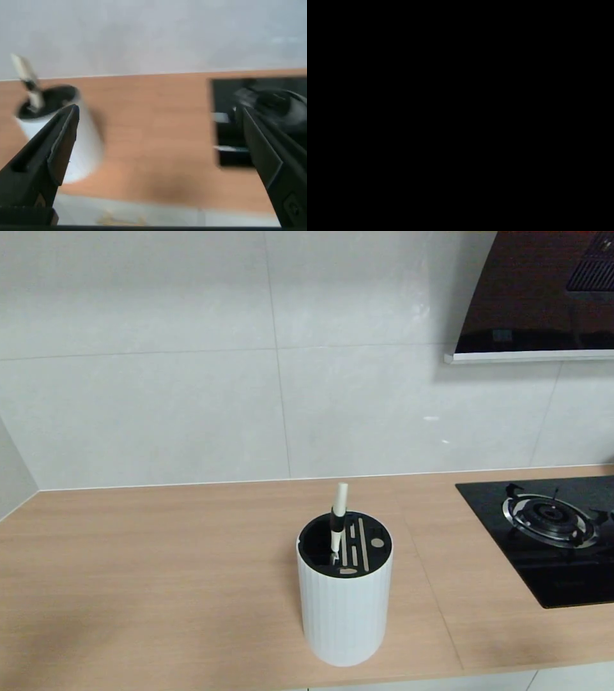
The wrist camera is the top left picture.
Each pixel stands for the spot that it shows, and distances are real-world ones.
The estimated distance from pixel 233,145 to pixel 190,45 is 44.9cm.
The z-distance from the camera to pixel 3,43 is 89.6cm.
Relative to the camera, pixel 249,25 sits at a depth of 72.9cm.
The camera is separated from pixel 233,145 by 49.9cm.
Seen from the camera, pixel 190,45 lies at a depth of 80.0cm.
Pixel 268,99 is more remote from the camera than pixel 194,151 by 10.5cm.
